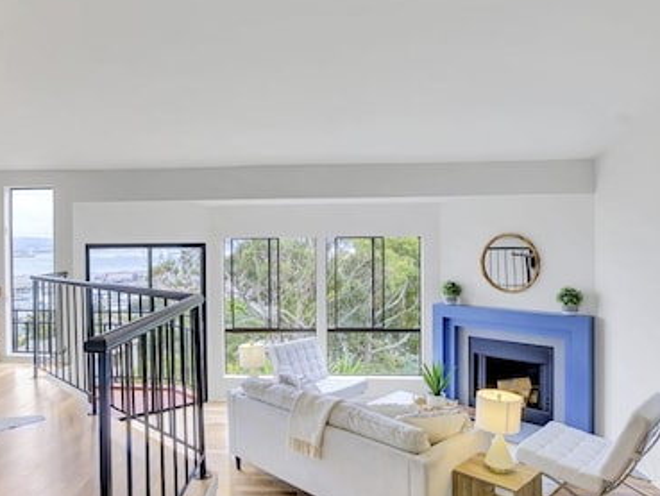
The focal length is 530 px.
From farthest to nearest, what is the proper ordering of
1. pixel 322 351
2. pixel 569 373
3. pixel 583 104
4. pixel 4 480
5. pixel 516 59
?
pixel 322 351 → pixel 569 373 → pixel 583 104 → pixel 516 59 → pixel 4 480

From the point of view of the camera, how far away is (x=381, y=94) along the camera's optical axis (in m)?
4.12

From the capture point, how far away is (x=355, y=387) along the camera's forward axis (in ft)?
19.7

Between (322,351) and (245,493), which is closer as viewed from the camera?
(245,493)

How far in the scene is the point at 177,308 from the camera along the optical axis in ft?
6.78

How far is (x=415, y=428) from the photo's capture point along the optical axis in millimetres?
3270

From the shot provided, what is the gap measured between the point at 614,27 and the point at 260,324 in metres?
4.76

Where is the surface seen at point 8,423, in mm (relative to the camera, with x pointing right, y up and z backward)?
(-2164, -1178, -3333)

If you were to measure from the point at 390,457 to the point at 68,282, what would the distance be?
8.53 feet

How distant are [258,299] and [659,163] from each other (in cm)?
430

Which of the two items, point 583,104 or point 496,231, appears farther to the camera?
point 496,231

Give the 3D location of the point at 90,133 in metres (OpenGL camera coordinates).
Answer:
(-2.25, 1.07, -4.76)

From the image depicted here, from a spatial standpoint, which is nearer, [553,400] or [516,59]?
[516,59]

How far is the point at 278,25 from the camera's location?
10.6 feet

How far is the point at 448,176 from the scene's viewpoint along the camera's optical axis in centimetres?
556

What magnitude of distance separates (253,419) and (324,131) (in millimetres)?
2531

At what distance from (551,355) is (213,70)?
174 inches

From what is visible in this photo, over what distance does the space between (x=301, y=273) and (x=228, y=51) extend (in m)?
3.57

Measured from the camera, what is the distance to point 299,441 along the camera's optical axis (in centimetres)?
364

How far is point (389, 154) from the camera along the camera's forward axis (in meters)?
5.33

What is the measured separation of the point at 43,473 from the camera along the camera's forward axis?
256 cm

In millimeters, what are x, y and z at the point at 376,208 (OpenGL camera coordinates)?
(540, 479, -6618)

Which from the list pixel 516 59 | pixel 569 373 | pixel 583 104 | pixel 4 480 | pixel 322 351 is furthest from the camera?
pixel 322 351
